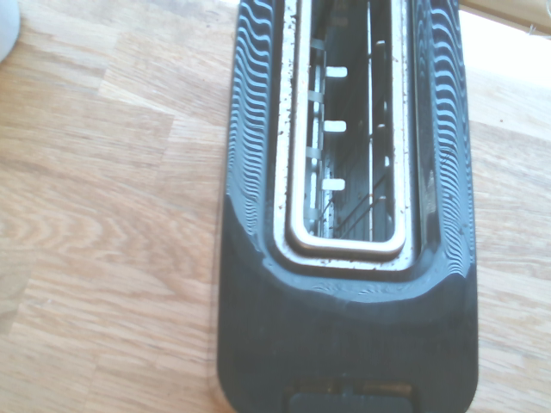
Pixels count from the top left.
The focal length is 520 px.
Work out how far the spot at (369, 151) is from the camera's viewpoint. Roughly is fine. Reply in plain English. 19 centimeters or so.
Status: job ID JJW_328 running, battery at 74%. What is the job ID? The job ID is JJW_328.
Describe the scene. A black toaster with one long slot and a silver rim sits on a light wooden surface. Dark specks are scattered around the rim, and the edge of a white object shows at the top left.
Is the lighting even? No, the top right is washed out by bright light.
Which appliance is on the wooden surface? Toaster
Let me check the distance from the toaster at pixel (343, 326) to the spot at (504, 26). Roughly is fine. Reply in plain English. Looks like 33 centimeters.
